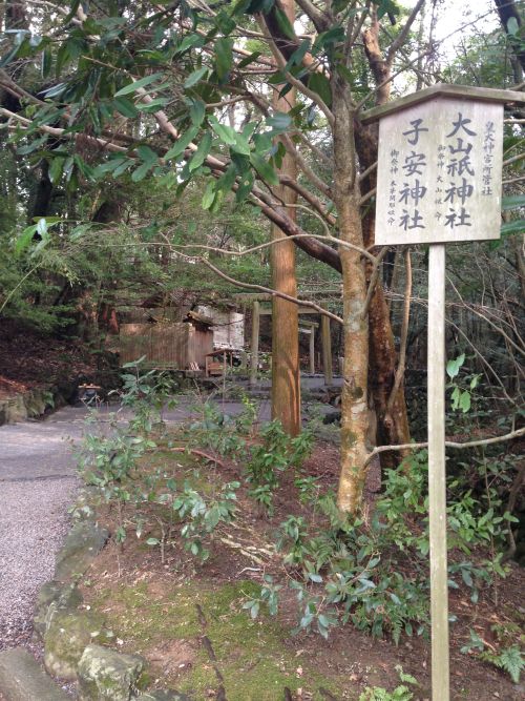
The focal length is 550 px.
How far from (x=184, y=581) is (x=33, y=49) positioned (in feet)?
9.13

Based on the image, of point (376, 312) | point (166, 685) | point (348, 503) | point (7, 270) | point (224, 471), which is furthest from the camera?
point (7, 270)

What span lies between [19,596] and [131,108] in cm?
282

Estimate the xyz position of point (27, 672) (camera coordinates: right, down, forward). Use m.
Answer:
(-1.15, 1.58, 2.70)

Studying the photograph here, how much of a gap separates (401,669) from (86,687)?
1346 mm

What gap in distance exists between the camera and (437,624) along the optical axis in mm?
1833

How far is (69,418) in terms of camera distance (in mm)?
10195

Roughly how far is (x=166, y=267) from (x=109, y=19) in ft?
30.6

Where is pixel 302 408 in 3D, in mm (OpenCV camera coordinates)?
(678, 968, 9203)

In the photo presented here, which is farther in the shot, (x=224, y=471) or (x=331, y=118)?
(x=224, y=471)

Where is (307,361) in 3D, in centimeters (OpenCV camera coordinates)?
(183, 43, 2247)

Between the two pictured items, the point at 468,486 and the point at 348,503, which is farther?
the point at 468,486

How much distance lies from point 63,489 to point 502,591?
375 cm

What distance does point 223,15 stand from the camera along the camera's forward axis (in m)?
2.08

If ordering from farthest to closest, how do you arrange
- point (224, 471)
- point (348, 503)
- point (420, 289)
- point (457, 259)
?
point (420, 289) > point (457, 259) > point (224, 471) > point (348, 503)

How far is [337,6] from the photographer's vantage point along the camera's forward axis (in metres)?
2.79

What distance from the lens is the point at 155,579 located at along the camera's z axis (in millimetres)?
3072

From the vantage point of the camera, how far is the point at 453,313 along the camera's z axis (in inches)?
281

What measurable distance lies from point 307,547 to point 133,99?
241cm

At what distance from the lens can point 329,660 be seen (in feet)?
7.84

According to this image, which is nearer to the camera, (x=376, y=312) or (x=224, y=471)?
(x=376, y=312)

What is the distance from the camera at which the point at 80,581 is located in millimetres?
3225

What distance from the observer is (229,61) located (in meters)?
2.15
